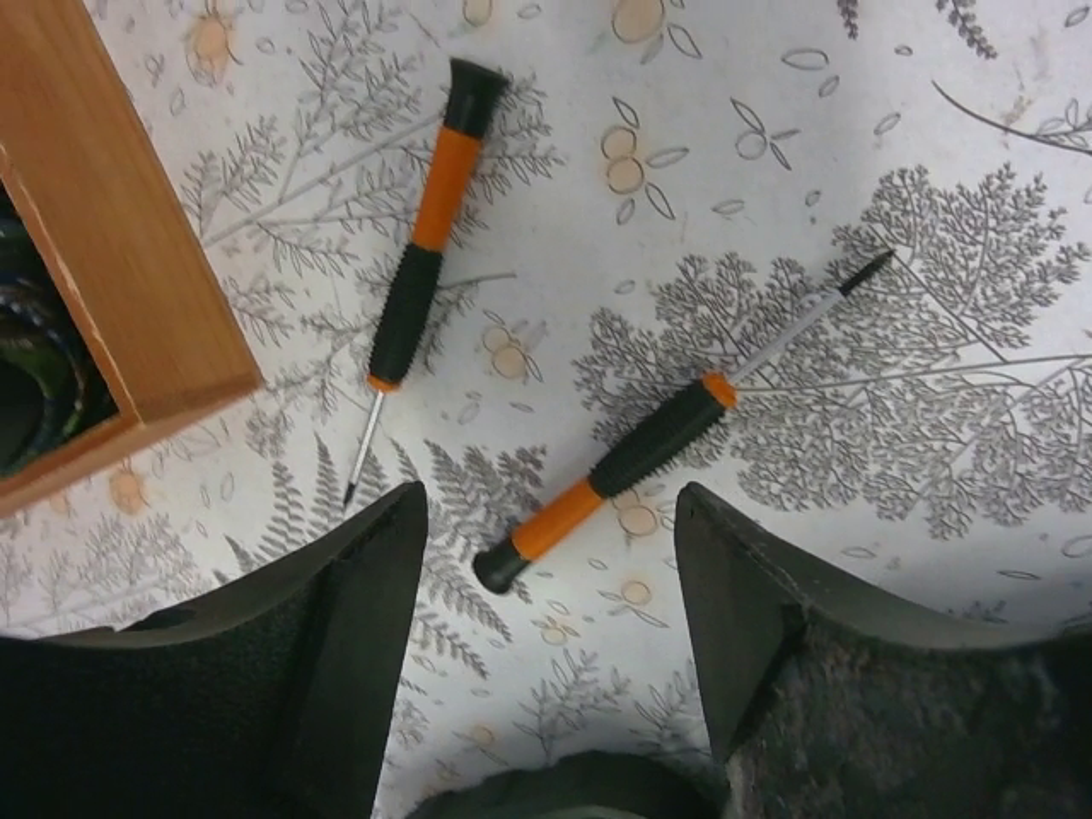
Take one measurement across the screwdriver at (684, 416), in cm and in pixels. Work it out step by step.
Real span ≈ 14.5 cm
Opposite edges: (481, 580), (891, 251)
Span in pixels = √((891 − 481)² + (580 − 251)²) = 526 px
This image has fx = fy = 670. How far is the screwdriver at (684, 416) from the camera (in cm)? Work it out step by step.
Depth = focal length × real span ÷ span in pixels = 670 × 14.5 ÷ 526 = 18.5 cm
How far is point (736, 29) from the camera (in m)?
0.154
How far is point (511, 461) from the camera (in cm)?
20.6
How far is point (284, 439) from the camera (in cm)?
23.4
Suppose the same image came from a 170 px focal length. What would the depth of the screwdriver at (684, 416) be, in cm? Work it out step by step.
Depth = focal length × real span ÷ span in pixels = 170 × 14.5 ÷ 526 = 4.7 cm
